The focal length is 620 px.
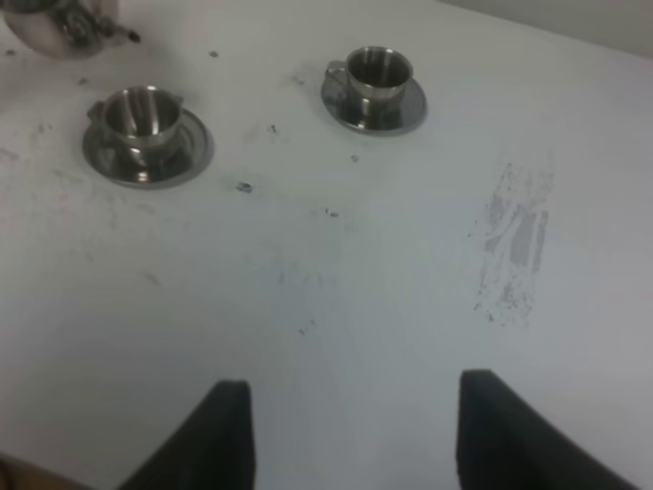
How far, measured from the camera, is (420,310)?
42.5 centimetres

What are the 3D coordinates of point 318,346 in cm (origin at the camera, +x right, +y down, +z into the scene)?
(-0.6, 6.5, 39.9)

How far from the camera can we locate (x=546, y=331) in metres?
0.426

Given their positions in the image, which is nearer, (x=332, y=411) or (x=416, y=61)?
(x=332, y=411)

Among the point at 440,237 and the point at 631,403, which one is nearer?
the point at 631,403

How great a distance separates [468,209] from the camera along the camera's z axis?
48.9 centimetres

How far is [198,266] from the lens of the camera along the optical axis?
0.427 meters

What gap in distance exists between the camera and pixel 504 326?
425mm

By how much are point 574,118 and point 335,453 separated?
0.391m

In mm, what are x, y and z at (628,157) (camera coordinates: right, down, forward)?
(262, -77, 550)

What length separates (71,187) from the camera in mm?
460

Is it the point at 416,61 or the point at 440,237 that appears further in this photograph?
the point at 416,61

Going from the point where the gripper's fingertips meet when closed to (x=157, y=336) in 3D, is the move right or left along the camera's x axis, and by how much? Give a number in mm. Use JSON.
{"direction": "left", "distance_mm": 110}

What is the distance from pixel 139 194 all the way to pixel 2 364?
0.152 meters

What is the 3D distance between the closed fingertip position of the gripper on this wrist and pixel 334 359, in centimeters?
27.8

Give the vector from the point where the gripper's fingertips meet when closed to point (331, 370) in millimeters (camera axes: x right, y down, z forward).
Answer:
(-1, 48, 270)

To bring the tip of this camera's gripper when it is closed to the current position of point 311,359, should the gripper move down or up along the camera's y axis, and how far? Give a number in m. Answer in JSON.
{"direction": "down", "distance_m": 0.042}

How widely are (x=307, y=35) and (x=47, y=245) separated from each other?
1.075 feet

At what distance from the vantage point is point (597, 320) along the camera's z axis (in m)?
0.436

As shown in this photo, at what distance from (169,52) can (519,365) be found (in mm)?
406

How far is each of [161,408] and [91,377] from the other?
0.048 meters

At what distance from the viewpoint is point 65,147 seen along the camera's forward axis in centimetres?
48.4

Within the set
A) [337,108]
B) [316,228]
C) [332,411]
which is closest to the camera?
[332,411]

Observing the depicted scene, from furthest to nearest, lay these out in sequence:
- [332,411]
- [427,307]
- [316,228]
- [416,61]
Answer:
[416,61], [316,228], [427,307], [332,411]

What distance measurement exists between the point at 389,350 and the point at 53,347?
8.15 inches

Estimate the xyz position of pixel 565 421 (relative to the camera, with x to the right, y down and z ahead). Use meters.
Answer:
(0.042, 0.031, 0.111)

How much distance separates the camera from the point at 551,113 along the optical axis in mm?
579
